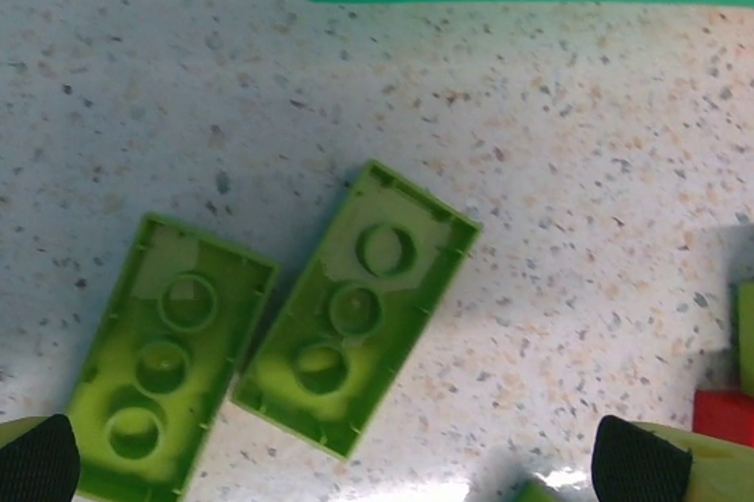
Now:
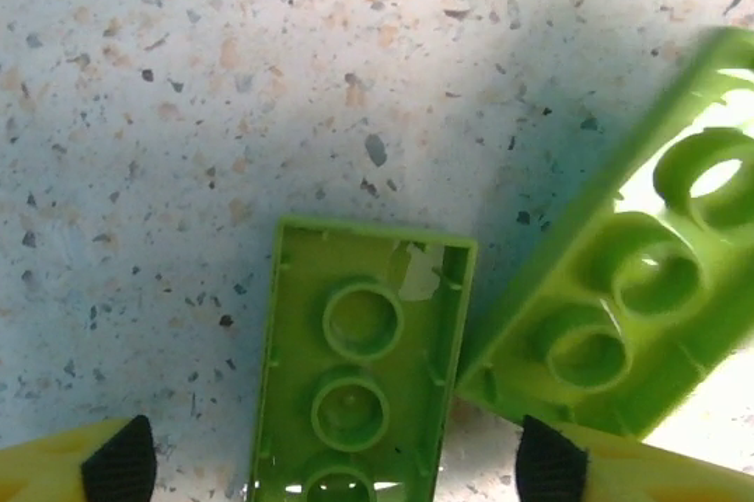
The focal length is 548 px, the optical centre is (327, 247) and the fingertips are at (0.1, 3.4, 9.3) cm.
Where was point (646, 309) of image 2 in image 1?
[357, 331]
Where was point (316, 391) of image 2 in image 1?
[138, 346]
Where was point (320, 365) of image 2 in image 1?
[148, 326]
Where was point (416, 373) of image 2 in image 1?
[217, 350]
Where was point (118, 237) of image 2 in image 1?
[12, 201]
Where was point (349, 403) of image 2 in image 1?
[162, 362]
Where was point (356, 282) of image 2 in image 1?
[189, 273]
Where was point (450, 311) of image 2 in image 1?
[250, 310]
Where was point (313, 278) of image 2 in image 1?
[159, 261]
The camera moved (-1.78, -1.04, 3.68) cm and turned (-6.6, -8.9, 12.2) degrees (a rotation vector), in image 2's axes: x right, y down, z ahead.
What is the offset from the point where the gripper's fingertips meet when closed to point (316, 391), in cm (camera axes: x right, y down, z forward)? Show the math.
Match in image 1: (138, 346)
Lens distortion: small
Corrected for the turn = (138, 346) rotated by (6.6, 8.9, -12.2) degrees = (248, 307)
Parallax in y = 307 - 391 = -84 px
Pixels from centre = 307 - 247 = 60 px
Depth = (focal length * move down - pixels from centre * move ahead) / parallax = (548 * (-1.04) - 60 * 3.68) / (-84) = (-569.92 - 220.8) / (-84) = -790.72 / (-84) = 9.4 cm
Right of the camera = (x - centre x) * depth / focal length = (316 - 327) * 9.4 / 548 = -0.2 cm
Down from the camera = (y - centre y) * depth / focal length = (391 - 247) * 9.4 / 548 = 2.5 cm
Offset = (right, down, depth) - fingertips = (-0.2, 2.5, 9.4) - (0.1, 3.4, 9.3) = (-0.3, -0.9, 0.1) cm
Between the fingers? maybe
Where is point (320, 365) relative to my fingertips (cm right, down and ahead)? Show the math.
Match in image 1: (148, 326)
Lens distortion: small
Corrected for the turn = (148, 326) rotated by (6.6, 8.9, -12.2) degrees = (252, 286)
Parallax in y = 286 - 365 = -79 px
Pixels from centre = 286 - 247 = 39 px
Depth = (focal length * move down - pixels from centre * move ahead) / parallax = (548 * (-1.04) - 39 * 3.68) / (-79) = (-569.92 - 143.52) / (-79) = -713.44 / (-79) = 9.0 cm
Right of the camera = (x - centre x) * depth / focal length = (320 - 327) * 9.0 / 548 = -0.1 cm
Down from the camera = (y - centre y) * depth / focal length = (365 - 247) * 9.0 / 548 = 1.9 cm
Offset = (right, down, depth) - fingertips = (-0.1, 1.9, 9.0) - (0.1, 3.4, 9.3) = (-0.2, -1.5, -0.3) cm
Between the fingers? maybe
